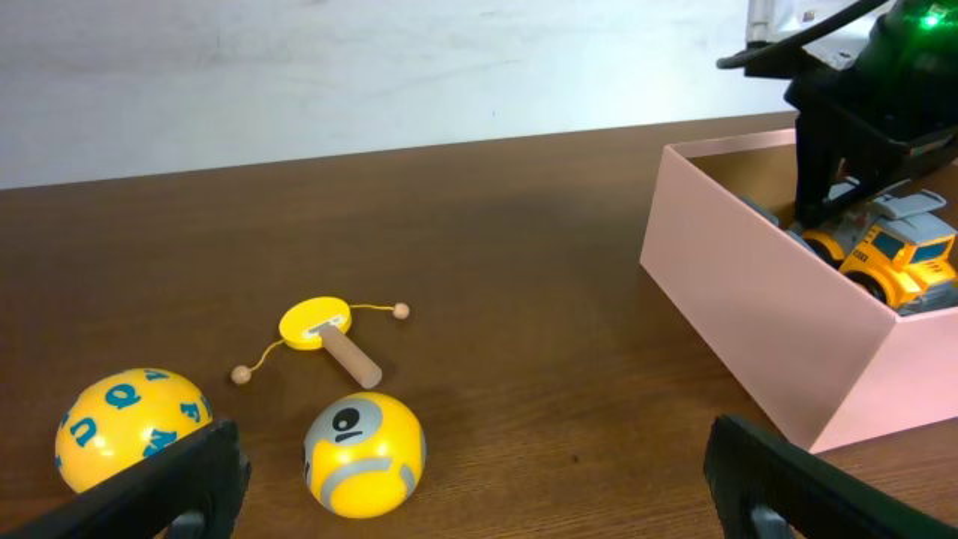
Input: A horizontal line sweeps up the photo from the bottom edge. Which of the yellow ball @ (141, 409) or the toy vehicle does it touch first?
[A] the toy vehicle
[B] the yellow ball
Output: B
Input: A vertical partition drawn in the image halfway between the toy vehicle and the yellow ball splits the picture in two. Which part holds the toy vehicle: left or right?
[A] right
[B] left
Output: A
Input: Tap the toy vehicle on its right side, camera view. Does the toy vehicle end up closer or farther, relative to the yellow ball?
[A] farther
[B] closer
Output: B
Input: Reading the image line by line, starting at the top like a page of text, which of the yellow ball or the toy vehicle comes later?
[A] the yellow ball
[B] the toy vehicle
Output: A
